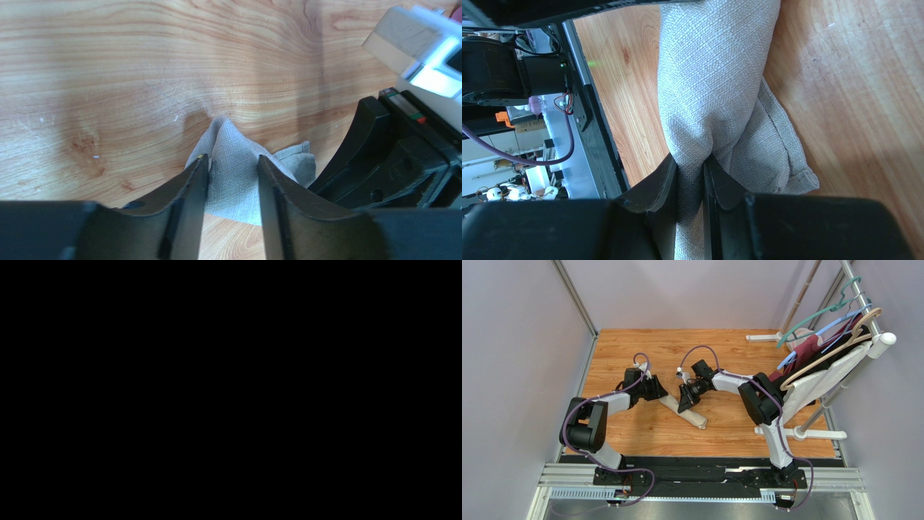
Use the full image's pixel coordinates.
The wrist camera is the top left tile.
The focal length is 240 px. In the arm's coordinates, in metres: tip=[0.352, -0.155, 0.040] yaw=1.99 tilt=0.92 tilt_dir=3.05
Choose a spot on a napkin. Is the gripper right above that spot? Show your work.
Napkin: at (227, 141)
Going straight down, the gripper lands at: (233, 162)
Gap right in the image: about -0.003 m
Gap up in the image: about 0.013 m
Image right, in the arm's axes = (cos(yaw), sin(yaw)) = (cos(1.99), sin(1.99)) = (-0.407, 0.913)
Image up, in the arm's axes = (-sin(yaw), cos(yaw)) = (-0.913, -0.407)
Move = gap right * image right + gap up * image up = -0.003 * (-0.407, 0.913) + 0.013 * (-0.913, -0.407) = (-0.011, -0.008) m
New position = tip + move = (0.352, -0.155) + (-0.011, -0.008) = (0.341, -0.163) m
Length of the move = sqrt((-0.011)^2 + (-0.008)^2) = 0.014 m
Lined up (within 0.02 m)? 0.014 < 0.02, so yes
